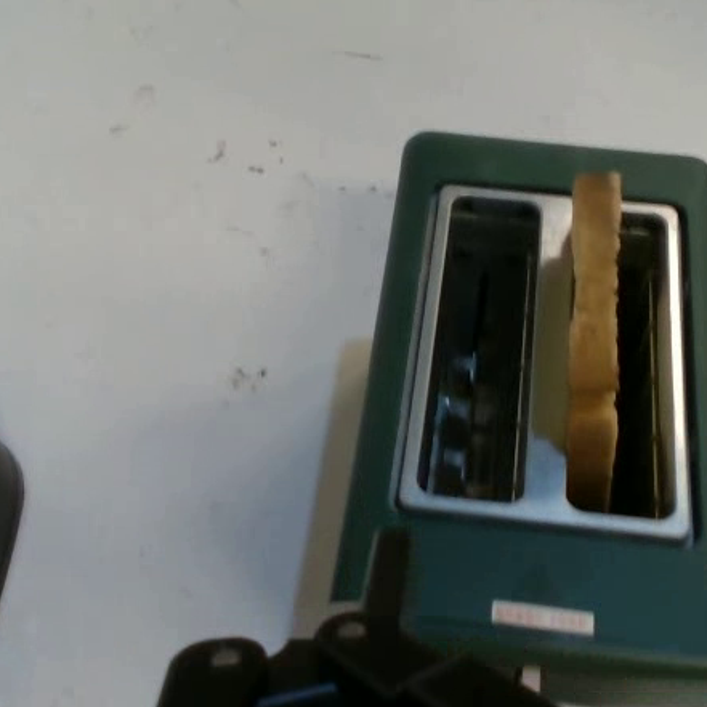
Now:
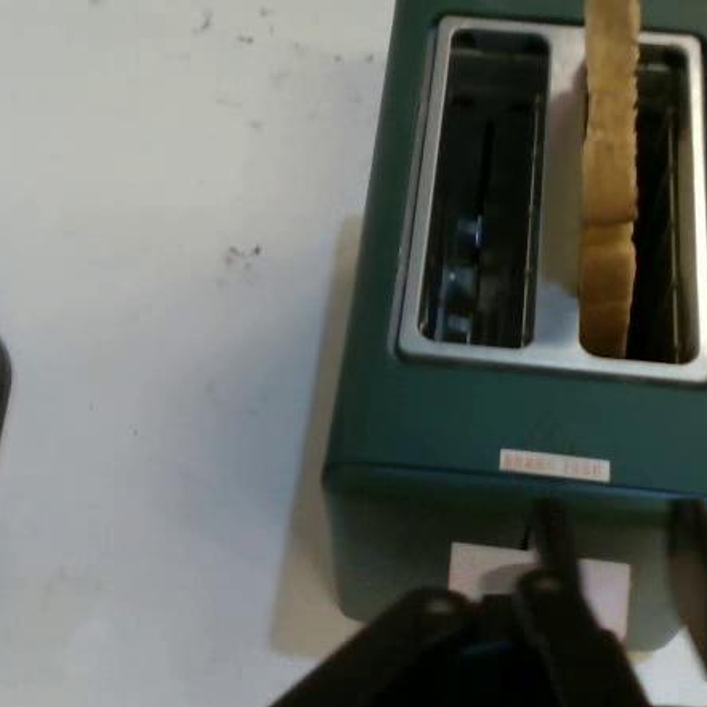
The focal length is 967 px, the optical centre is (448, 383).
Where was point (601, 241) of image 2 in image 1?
[587, 407]
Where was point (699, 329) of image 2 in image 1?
[677, 485]
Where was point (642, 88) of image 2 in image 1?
[624, 254]
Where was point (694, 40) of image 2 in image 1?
[672, 210]
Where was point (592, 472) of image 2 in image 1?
[577, 625]
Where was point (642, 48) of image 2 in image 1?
[624, 216]
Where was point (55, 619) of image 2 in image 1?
out of view
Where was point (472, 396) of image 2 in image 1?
[466, 549]
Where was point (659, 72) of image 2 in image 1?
[640, 236]
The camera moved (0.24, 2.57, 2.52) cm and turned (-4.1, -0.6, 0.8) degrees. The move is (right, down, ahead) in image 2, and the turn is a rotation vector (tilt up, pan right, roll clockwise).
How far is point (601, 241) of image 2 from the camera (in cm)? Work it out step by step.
In image 1: (587, 407)
Lens distortion: small
Without the rotation = (587, 407) rotated by (4.1, 0.6, -0.8) degrees = (597, 336)
Parallax in y = 336 - 241 = 95 px
Pixels from centre = 336 - 383 = -47 px
Depth = (focal length · move down - pixels from centre · move ahead) / parallax = (967 · 2.57 - (-47) · 2.52) / 95 = (2485.19 - (-118.44)) / 95 = 2603.63 / 95 = 27.4 cm
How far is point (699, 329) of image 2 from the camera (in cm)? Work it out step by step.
In image 1: (677, 485)
Lens distortion: small
Without the rotation = (677, 485) rotated by (4.1, 0.6, -0.8) degrees = (688, 412)
Parallax in y = 412 - 329 = 83 px
Pixels from centre = 412 - 383 = 29 px
Depth = (focal length · move down - pixels from centre · move ahead) / parallax = (967 · 2.57 - 29 · 2.52) / 83 = (2485.19 - 73.08) / 83 = 2412.11 / 83 = 29.1 cm
